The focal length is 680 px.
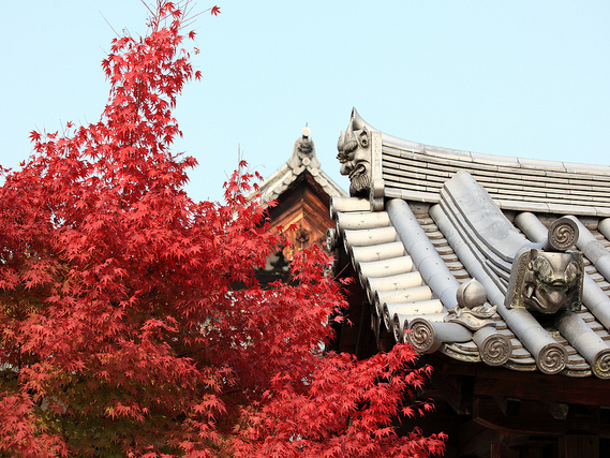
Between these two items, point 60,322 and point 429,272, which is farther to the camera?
point 429,272

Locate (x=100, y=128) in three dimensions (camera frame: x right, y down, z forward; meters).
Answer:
(-1.77, -0.87, 5.86)

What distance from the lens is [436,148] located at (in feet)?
25.2

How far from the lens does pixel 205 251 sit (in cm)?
538

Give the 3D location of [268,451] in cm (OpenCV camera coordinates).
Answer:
(-27, 162, 497)

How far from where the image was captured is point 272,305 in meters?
5.86

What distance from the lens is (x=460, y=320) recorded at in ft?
16.6

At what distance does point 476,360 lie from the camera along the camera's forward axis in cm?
480

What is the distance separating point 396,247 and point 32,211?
3.30m

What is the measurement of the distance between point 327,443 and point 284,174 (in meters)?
11.1

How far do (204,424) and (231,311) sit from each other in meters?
0.99

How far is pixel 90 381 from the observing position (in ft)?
16.3

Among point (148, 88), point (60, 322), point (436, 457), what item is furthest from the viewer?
point (436, 457)

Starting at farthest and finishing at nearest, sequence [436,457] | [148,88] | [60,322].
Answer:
[436,457], [148,88], [60,322]

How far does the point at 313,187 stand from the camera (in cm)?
1617

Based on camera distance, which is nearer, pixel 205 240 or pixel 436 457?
pixel 205 240

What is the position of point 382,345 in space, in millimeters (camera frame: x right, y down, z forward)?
(797, 1206, 7023)

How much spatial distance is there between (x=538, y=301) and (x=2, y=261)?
4140 millimetres

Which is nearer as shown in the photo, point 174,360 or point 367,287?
point 174,360

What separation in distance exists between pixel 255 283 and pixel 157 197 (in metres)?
1.26

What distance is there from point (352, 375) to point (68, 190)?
8.92 ft

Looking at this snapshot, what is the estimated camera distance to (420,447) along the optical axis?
18.1 feet

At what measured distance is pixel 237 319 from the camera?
5.72 meters
